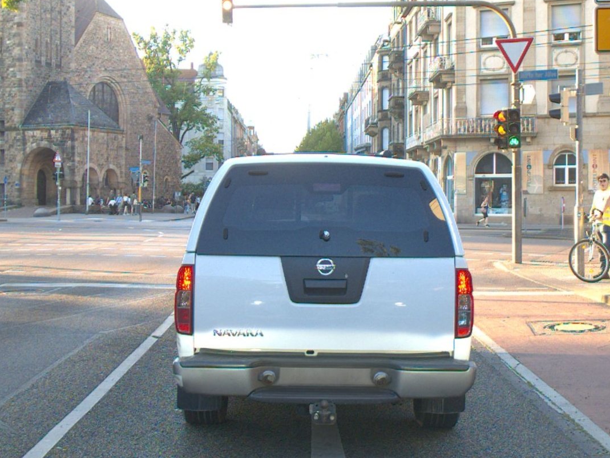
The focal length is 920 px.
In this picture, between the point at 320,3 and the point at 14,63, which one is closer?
the point at 320,3

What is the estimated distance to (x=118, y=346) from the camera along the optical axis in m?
9.18

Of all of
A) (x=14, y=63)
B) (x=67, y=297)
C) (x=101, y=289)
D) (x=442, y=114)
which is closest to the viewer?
(x=67, y=297)

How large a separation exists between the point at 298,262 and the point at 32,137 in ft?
246

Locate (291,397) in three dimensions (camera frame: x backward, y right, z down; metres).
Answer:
(-5.27, -0.08, 0.91)

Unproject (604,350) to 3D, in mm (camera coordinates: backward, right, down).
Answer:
(-8870, 2896, 1126)

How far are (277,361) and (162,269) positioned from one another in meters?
13.1

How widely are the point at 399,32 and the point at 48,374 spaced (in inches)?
2874

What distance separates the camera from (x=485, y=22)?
1989 inches

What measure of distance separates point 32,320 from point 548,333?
19.7ft

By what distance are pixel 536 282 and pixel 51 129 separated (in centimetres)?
6533

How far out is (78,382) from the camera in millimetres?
7604

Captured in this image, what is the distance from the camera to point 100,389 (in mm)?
7256

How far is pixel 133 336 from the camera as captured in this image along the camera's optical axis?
32.1 ft

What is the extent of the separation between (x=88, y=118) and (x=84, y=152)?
3.34 meters

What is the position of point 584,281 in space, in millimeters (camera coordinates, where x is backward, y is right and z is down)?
(-15258, 4653, 831)

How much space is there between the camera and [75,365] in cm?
830

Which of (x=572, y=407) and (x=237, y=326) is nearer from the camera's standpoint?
(x=237, y=326)

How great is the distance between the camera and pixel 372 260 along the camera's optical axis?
522cm

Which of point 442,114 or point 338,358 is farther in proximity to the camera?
point 442,114

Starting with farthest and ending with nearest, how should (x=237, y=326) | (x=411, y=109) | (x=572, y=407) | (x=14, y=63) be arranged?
1. (x=14, y=63)
2. (x=411, y=109)
3. (x=572, y=407)
4. (x=237, y=326)

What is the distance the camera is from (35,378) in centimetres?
783

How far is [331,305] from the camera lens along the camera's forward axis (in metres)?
5.27
